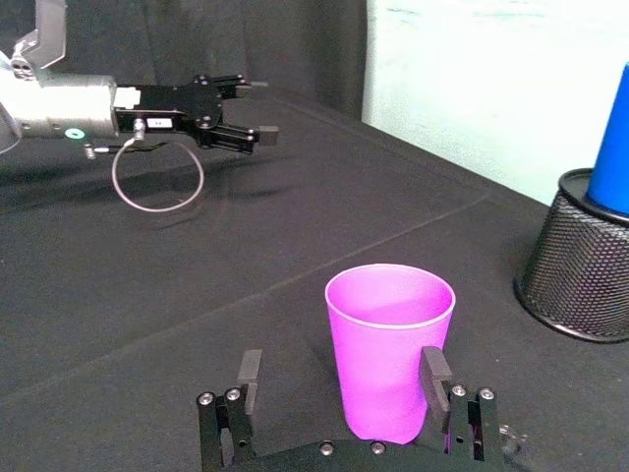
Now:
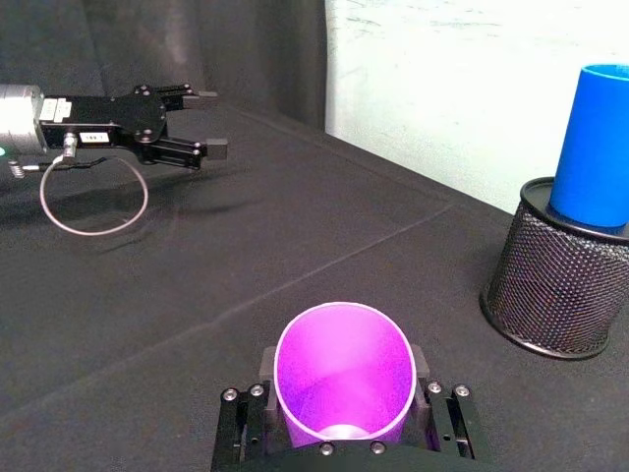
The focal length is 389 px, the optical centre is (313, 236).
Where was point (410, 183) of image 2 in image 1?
[448, 173]
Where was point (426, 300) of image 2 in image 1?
[461, 282]
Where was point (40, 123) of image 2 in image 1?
[115, 109]
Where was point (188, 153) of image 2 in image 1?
[242, 139]
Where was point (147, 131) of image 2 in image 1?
[207, 117]
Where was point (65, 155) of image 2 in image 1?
[135, 139]
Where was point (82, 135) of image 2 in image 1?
[149, 120]
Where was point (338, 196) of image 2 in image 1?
[377, 183]
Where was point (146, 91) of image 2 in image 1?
[204, 81]
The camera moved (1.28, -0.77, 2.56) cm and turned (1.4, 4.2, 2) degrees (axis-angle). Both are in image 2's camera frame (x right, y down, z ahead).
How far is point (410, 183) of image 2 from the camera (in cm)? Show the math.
Same point in image 1: (448, 173)
Lens distortion: small
With the camera's turn undone = (448, 173) rotated by (-1.4, -4.2, -2) degrees = (414, 180)
Shift in x = 414 - 410 = 4 px, too small to triangulate
Estimated depth ~ 49.1 cm
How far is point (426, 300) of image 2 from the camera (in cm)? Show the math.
Same point in image 1: (461, 282)
Lens distortion: small
With the camera's turn undone = (461, 282) rotated by (-1.4, -4.2, -2) degrees = (431, 286)
Shift in y = 286 - 300 = -14 px
Pixels from centre = 286 - 236 = 50 px
Depth = (focal length * move down - pixels from centre * move ahead) / shift = (389 * (-0.77) - 50 * 2.56) / (-14) = (-299.53 - 128) / (-14) = -427.53 / (-14) = 30.5 cm
